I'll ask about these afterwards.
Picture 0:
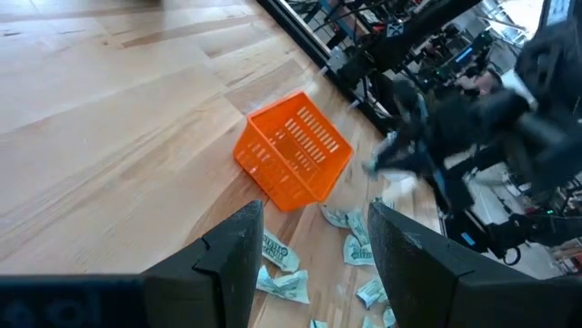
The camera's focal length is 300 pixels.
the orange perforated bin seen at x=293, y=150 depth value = 16.5 in
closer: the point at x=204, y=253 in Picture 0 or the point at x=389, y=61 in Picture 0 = the point at x=204, y=253 in Picture 0
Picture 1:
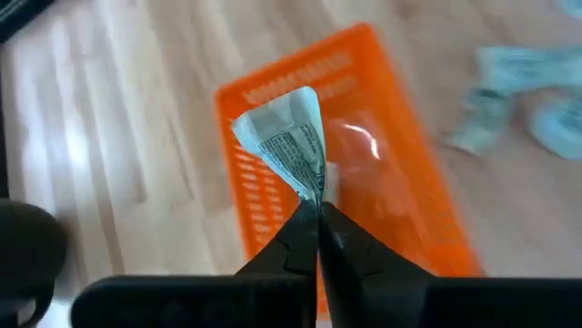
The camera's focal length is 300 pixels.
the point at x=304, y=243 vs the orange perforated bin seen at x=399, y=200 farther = the orange perforated bin seen at x=399, y=200
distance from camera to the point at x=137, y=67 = 12.7 in
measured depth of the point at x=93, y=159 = 12.3 in
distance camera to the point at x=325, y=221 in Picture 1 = 3.6 in
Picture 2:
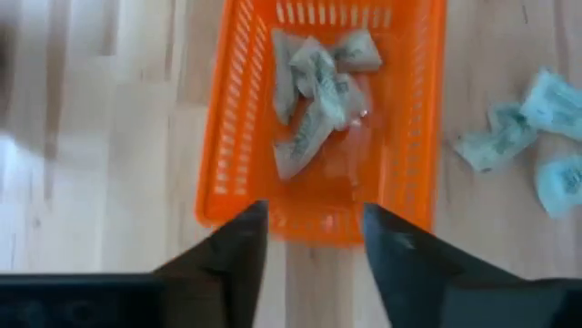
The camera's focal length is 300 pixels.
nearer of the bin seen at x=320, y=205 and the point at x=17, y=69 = the bin seen at x=320, y=205
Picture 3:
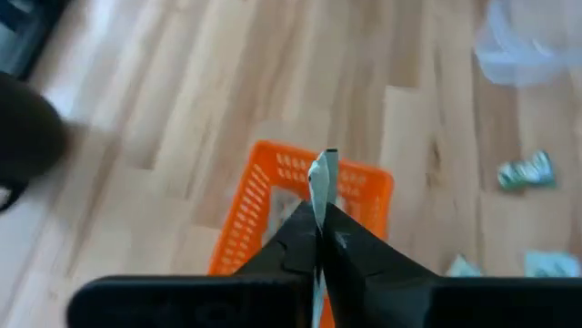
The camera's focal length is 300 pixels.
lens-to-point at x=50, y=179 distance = 11.8 in
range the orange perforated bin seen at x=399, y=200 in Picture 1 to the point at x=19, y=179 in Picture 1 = 16.7 in
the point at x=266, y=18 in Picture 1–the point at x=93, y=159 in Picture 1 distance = 9.2 in
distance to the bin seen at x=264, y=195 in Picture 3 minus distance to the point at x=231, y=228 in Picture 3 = 1.7 in
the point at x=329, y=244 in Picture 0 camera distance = 14.0 in
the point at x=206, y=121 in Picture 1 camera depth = 10.7 in
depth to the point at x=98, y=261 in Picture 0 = 7.5 in
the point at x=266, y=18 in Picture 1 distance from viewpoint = 10.9 in
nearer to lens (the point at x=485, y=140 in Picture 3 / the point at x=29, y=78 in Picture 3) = the point at x=485, y=140 in Picture 3
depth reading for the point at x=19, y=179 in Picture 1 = 13.7 in
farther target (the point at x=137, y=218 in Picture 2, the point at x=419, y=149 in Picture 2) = the point at x=137, y=218 in Picture 2
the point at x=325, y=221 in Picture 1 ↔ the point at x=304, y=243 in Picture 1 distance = 0.7 in
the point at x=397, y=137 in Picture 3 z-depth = 11.5 in
